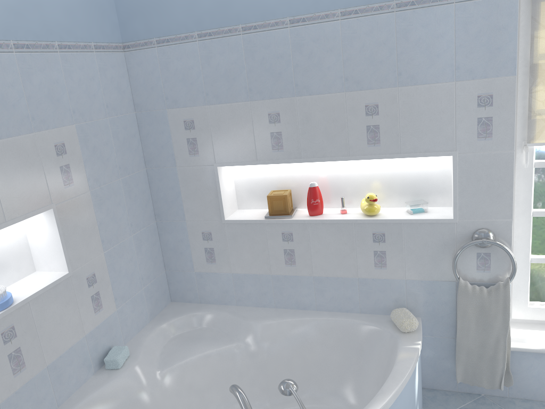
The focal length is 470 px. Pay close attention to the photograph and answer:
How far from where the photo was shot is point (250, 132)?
8.34ft

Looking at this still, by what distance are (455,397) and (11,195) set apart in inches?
95.1

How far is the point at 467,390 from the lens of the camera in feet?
8.47

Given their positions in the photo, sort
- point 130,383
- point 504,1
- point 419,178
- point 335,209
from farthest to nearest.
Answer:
point 335,209 → point 419,178 → point 130,383 → point 504,1

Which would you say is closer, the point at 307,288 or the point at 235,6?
the point at 235,6

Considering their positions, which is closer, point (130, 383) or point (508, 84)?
point (508, 84)

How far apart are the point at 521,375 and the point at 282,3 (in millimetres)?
2250

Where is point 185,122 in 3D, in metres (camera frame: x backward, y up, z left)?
(-2.65, 0.46, 0.49)

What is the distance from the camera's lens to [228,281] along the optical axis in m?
2.87

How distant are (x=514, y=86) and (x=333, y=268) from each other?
1.26 m

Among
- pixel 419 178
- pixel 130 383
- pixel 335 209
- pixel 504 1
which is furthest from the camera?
pixel 335 209

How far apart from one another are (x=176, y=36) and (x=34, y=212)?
117 centimetres

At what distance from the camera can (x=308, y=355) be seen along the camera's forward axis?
8.67 feet

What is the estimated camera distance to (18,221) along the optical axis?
196 centimetres

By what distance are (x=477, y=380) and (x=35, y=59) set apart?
265 centimetres

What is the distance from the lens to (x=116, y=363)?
2.38 m

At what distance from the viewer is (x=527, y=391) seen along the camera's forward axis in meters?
2.48

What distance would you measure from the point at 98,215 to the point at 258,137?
925 mm

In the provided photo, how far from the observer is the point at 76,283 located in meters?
2.27

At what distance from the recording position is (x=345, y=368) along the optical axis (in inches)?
102

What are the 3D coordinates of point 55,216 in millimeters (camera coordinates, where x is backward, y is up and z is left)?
(-2148, -55, 987)

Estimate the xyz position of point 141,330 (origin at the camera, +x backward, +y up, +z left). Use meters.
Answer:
(-2.74, -0.73, 0.76)

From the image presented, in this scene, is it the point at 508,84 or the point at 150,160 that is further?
the point at 150,160
